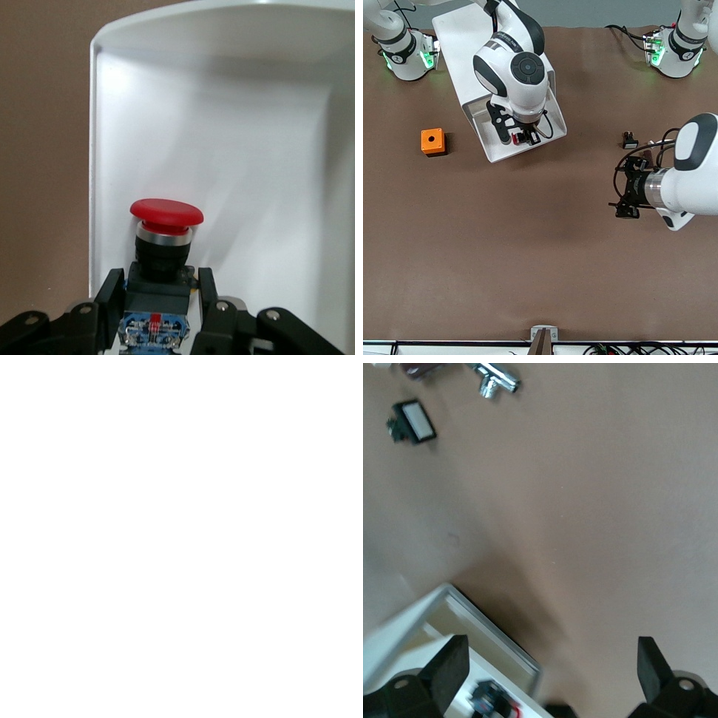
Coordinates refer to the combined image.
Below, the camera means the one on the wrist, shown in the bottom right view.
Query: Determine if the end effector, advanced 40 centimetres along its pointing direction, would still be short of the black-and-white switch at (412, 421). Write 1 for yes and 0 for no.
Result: 0
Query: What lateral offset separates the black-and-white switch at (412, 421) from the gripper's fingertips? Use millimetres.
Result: Roughly 187 millimetres left for the black-and-white switch at (412, 421).
